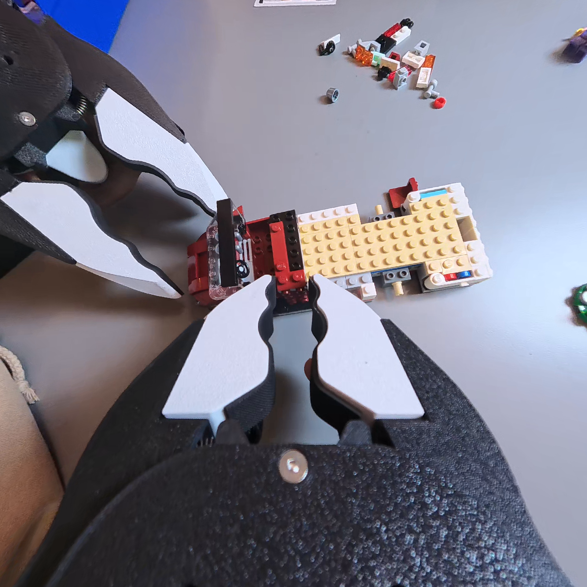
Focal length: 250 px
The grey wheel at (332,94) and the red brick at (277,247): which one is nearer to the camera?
The red brick
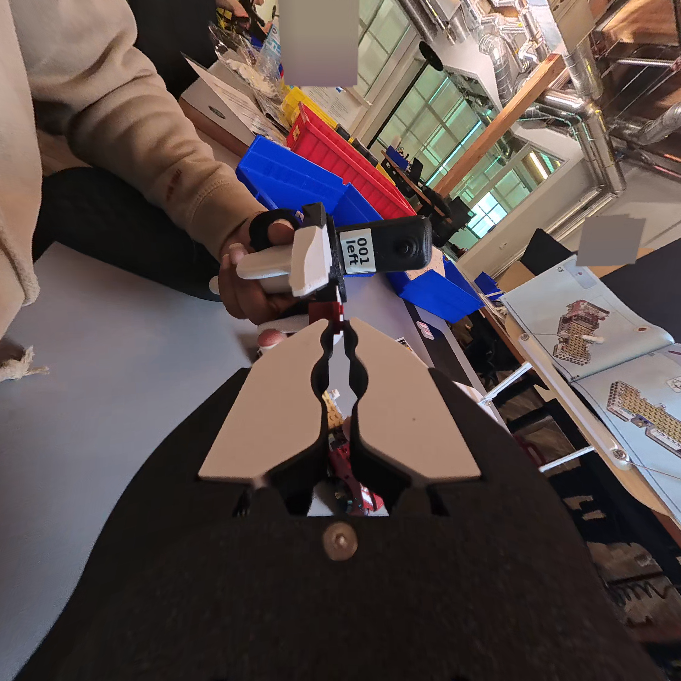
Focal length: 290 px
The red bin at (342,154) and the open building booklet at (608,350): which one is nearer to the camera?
The open building booklet
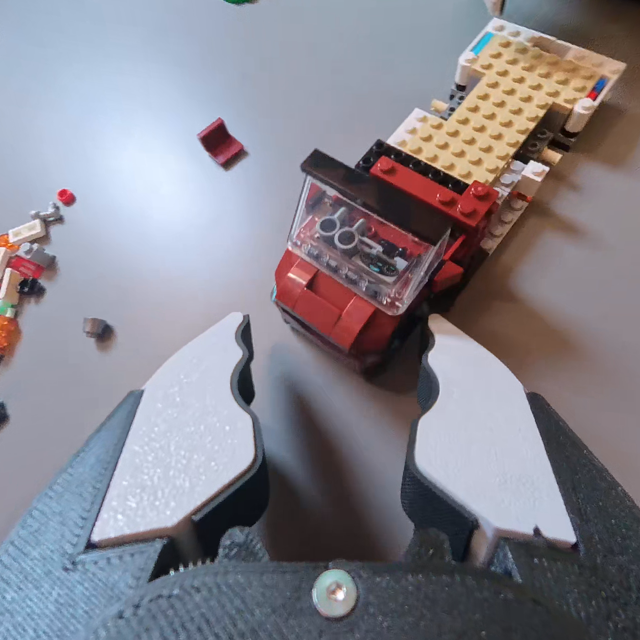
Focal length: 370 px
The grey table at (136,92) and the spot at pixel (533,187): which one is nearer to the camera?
The spot at pixel (533,187)
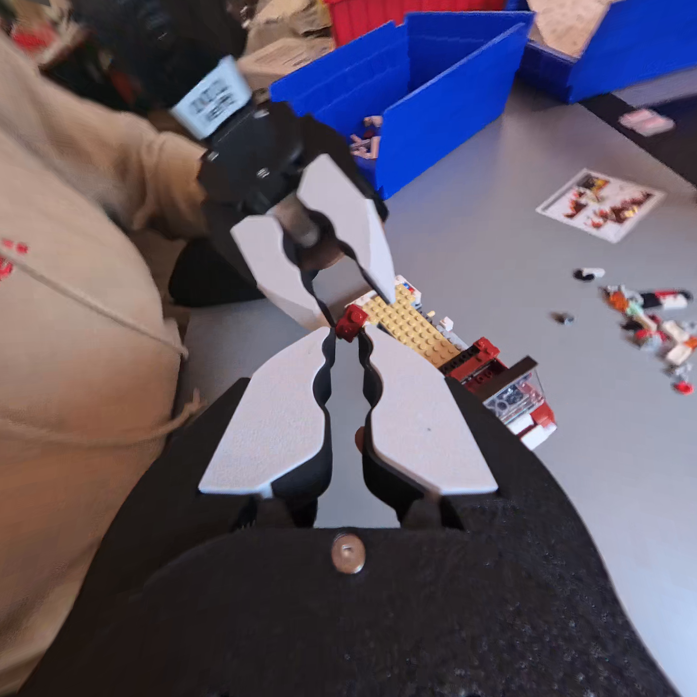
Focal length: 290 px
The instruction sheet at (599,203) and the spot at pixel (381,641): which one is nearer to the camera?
The spot at pixel (381,641)
